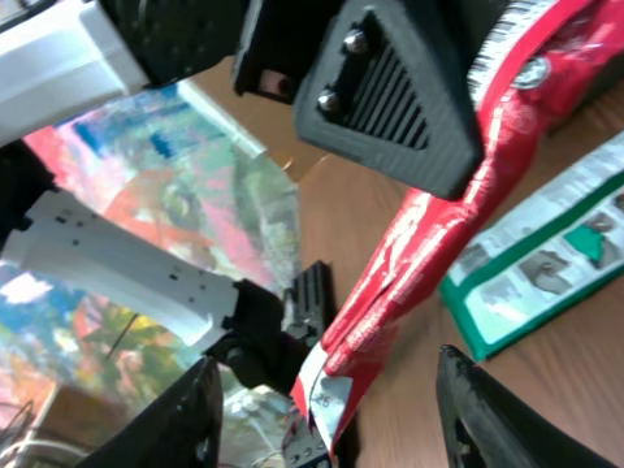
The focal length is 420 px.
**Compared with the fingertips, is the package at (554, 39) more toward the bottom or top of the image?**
top

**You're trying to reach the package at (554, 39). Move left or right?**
right

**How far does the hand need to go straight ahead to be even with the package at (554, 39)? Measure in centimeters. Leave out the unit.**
2.4

